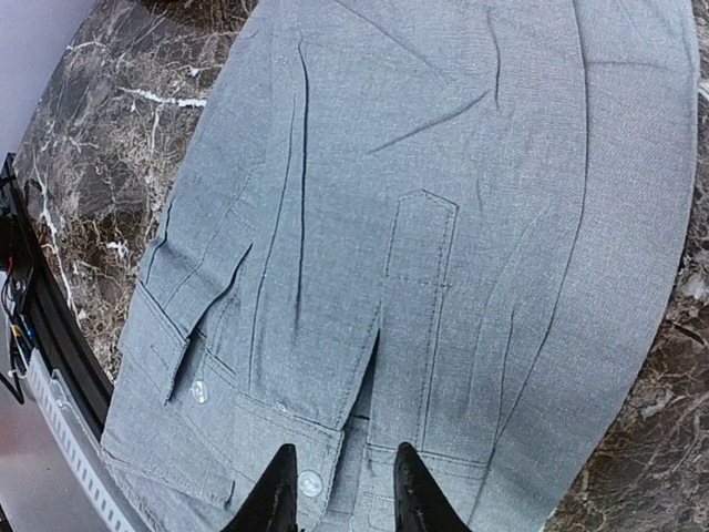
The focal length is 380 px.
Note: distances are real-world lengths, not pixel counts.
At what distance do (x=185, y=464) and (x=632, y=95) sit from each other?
0.938ft

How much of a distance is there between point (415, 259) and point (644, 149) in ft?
0.338

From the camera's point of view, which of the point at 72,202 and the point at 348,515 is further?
the point at 72,202

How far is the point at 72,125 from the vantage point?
30.8cm

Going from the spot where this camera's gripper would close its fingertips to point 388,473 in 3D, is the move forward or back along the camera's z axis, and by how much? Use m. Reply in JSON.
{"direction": "forward", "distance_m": 0.047}

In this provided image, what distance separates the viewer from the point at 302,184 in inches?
6.70

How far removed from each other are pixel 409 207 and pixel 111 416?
23.3 cm

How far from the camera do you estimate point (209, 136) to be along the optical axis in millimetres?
202

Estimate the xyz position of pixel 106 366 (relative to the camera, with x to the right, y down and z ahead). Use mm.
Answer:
(-173, 72, 232)

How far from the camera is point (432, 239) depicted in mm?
142

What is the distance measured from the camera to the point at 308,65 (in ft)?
0.586

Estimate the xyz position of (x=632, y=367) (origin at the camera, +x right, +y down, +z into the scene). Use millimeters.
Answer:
(105, 37, 107)

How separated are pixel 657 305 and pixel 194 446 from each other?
0.749ft

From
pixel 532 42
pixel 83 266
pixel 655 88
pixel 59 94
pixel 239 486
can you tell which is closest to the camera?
pixel 655 88

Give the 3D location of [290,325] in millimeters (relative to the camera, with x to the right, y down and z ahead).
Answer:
(-23, 25, 159)

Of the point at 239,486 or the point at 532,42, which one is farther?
the point at 239,486

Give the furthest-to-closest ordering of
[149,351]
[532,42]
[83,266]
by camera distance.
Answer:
[83,266] → [149,351] → [532,42]

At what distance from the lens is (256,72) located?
194mm

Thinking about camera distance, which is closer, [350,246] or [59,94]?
[350,246]

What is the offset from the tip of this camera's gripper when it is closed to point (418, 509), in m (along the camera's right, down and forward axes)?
(0.014, -0.005, -0.031)

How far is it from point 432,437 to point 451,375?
26 mm

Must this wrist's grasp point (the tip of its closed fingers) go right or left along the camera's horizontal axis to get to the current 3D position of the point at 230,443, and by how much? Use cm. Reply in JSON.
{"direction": "left", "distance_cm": 5.8}

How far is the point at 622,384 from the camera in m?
0.109

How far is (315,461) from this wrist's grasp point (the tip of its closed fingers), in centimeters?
6.6

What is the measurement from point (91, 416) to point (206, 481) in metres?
0.137

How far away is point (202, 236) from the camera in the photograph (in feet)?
0.626

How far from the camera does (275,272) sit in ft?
0.554
